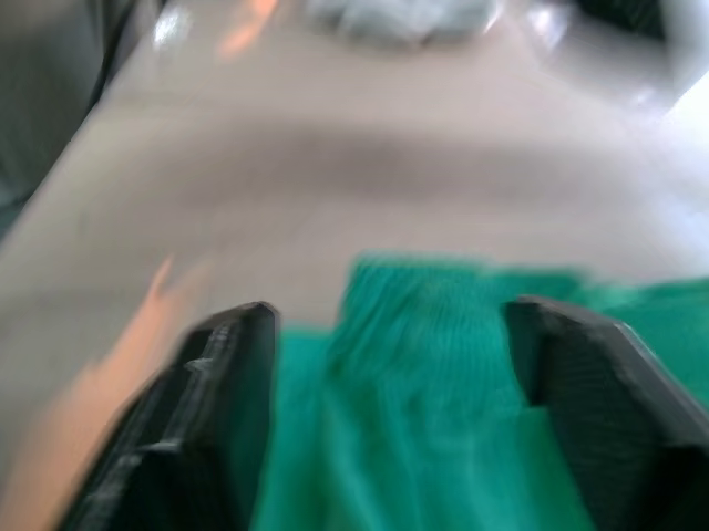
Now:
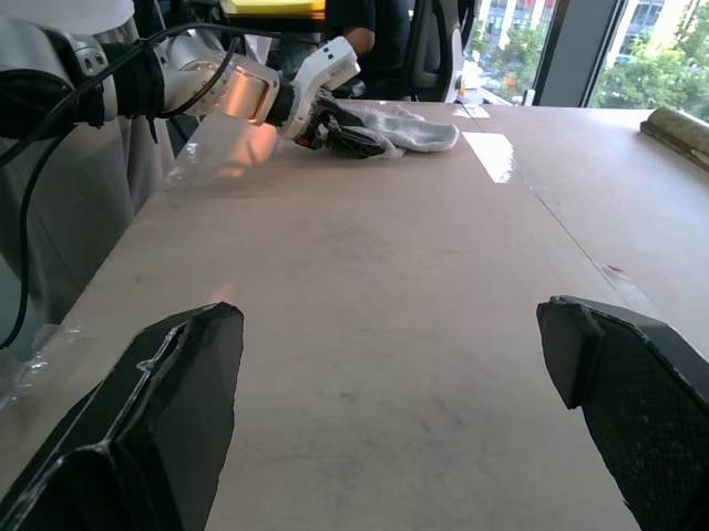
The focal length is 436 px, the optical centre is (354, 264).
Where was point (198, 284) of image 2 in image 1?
[168, 229]
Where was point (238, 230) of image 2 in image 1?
[225, 144]
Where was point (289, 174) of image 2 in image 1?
[297, 60]
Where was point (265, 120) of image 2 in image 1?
out of view
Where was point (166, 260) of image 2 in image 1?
[125, 189]
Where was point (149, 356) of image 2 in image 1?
on the gripper
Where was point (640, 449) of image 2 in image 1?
on the gripper
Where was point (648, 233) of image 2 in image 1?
out of view
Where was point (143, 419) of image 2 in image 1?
on the gripper
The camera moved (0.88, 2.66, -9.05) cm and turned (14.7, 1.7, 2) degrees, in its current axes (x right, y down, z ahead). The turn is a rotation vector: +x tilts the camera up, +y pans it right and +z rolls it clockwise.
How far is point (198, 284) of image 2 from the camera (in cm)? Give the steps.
Same point in image 1: (168, 229)
Lens distortion: small
Corrected for the turn = (168, 229) rotated by (-14.7, -1.7, -2) degrees = (150, 349)
Disparity in y = 349 − 284 = 65 px
Pixels from centre = 349 − 264 = 85 px
Depth = (focal length × move down − pixels from centre × move ahead) / disparity = (436 × 2.66 − 85 × (-9.05)) / 65 = (1159.76 − (-769.25)) / 65 = 1929.01 / 65 = 29.7 cm
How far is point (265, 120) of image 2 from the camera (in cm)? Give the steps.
Same point in image 1: out of view, so can't triangulate
Depth ≈ 44.6 cm
